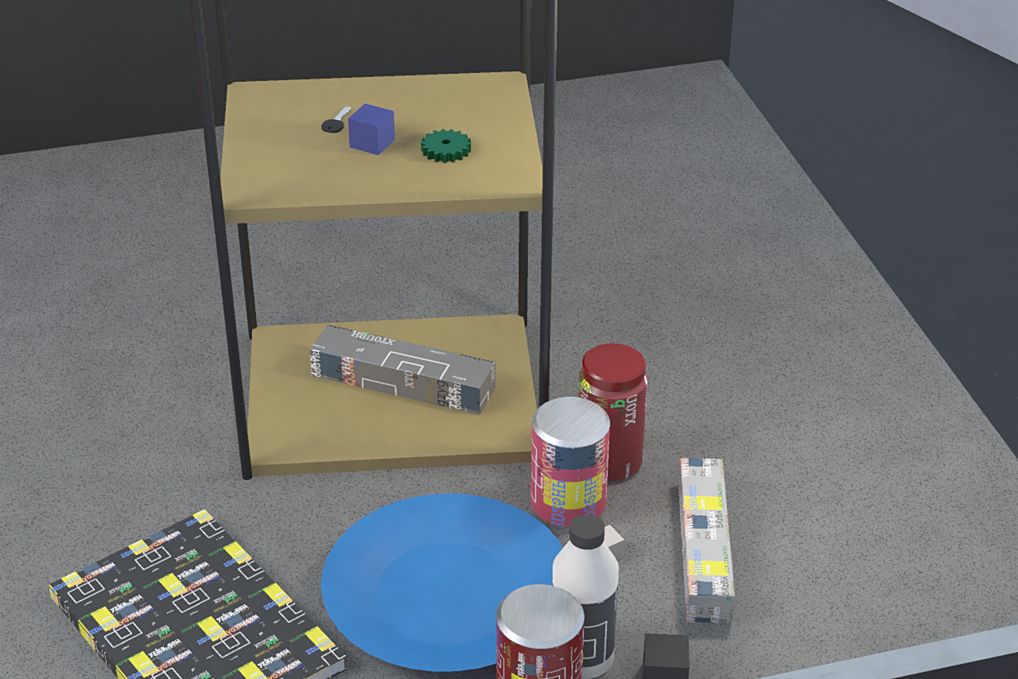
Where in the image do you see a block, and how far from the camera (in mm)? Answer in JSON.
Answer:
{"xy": [371, 129], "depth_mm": 1726}

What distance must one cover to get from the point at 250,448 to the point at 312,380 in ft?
0.402

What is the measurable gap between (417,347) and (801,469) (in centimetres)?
41.5

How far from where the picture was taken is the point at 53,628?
5.558 feet

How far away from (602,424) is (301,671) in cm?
36.5

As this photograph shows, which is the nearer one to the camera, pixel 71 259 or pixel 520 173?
pixel 520 173

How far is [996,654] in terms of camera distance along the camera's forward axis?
3.563 feet

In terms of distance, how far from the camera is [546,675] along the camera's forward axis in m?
1.554

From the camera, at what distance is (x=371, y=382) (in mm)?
1938

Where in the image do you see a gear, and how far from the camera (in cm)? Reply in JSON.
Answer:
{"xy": [445, 145], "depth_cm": 173.7}

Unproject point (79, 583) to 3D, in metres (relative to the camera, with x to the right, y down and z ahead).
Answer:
(-0.396, 0.226, 1.715)

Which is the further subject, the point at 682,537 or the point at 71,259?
the point at 71,259

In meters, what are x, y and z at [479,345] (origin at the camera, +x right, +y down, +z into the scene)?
(-0.032, 0.006, 2.008)

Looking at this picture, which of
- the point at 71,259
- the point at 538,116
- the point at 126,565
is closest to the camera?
the point at 126,565

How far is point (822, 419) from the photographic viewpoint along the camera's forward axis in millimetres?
1934

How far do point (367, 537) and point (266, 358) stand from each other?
0.305 metres

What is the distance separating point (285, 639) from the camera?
1.661 meters

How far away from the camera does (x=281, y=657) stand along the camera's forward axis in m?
1.644

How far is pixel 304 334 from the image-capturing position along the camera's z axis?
2.022m
